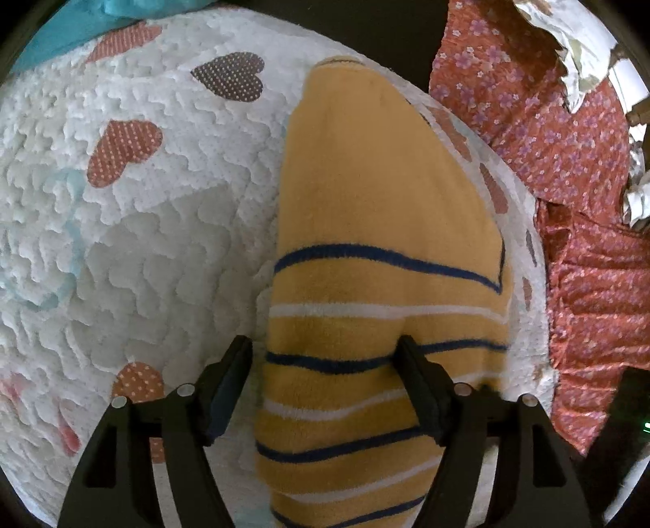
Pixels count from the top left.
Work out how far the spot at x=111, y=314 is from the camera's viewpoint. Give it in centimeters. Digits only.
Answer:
9.7
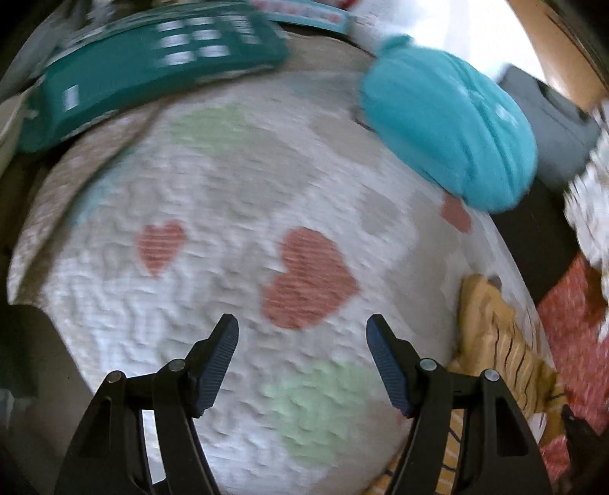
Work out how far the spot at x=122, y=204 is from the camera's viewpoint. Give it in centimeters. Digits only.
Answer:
15.1
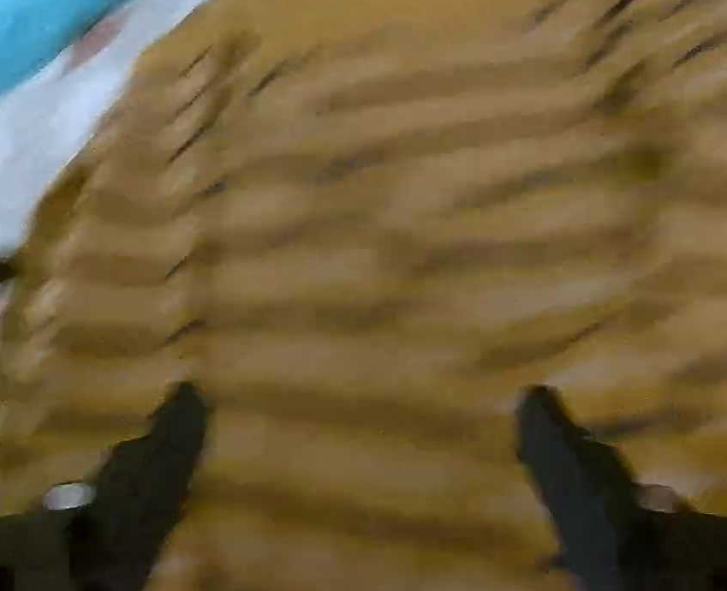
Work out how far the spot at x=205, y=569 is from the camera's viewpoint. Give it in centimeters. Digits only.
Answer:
17.5
